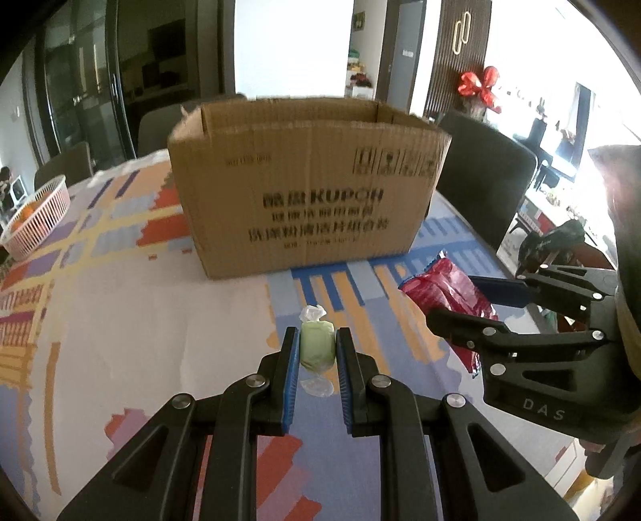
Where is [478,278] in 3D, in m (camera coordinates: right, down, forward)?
(0.114, 0.004, 0.148)

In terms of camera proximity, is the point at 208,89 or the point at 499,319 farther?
the point at 208,89

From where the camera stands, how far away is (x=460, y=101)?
70.78 inches

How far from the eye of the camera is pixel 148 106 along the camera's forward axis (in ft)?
6.722

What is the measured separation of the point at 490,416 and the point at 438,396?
6.4 cm

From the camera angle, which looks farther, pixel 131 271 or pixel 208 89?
pixel 208 89

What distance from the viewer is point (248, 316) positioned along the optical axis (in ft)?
0.722

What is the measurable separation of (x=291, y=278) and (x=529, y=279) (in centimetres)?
21.5

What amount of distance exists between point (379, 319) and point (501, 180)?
0.613 metres

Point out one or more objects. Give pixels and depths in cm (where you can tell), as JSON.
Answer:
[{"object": "pink basket", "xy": [35, 215]}, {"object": "pale green wrapped candy", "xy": [317, 347], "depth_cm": 11.2}, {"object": "open cardboard box", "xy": [309, 193], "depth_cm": 18.7}]

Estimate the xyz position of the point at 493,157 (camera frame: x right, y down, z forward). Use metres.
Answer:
(0.504, -0.329, 0.515)

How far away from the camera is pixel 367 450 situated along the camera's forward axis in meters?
0.147

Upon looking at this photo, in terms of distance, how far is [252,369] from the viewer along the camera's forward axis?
18.7cm

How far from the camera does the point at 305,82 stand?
3.397ft

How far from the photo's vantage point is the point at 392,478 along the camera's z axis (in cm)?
3.9

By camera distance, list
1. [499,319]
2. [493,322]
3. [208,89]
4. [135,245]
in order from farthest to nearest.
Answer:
[208,89], [135,245], [499,319], [493,322]

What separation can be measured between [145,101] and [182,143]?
3500mm

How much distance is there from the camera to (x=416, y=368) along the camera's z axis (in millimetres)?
193
